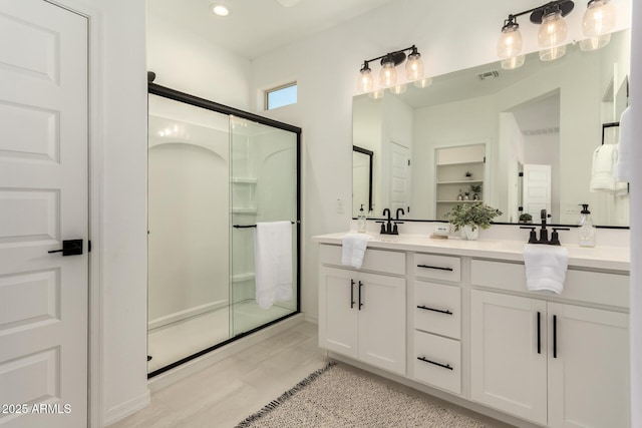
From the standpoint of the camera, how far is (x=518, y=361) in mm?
1513

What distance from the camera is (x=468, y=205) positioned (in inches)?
85.0

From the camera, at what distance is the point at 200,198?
311 centimetres

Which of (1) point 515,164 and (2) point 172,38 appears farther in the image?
(2) point 172,38

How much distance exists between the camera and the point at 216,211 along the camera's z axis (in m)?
3.22

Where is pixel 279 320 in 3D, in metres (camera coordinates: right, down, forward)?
(-0.39, 0.99, 2.85)

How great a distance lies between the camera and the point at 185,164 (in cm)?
296

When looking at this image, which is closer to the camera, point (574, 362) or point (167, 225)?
point (574, 362)

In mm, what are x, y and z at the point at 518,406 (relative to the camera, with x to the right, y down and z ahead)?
(972, 950, 1515)

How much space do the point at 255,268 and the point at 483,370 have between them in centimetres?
172

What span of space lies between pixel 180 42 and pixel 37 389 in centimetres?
280

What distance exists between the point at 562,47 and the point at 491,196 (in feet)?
3.18

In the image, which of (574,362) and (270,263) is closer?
(574,362)

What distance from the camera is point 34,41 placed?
55.6 inches

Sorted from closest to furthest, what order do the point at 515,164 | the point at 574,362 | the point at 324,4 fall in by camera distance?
the point at 574,362
the point at 515,164
the point at 324,4

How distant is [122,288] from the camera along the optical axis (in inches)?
66.4

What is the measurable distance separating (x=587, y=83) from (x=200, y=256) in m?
3.31

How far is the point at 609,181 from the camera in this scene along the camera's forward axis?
5.59 ft

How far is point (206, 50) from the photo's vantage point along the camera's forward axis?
307cm

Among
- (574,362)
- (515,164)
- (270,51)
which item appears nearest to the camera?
(574,362)

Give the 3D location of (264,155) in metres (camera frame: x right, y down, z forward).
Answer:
(-0.50, -0.52, 2.73)

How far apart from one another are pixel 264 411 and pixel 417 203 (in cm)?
175

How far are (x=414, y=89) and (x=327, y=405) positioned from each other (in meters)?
2.28
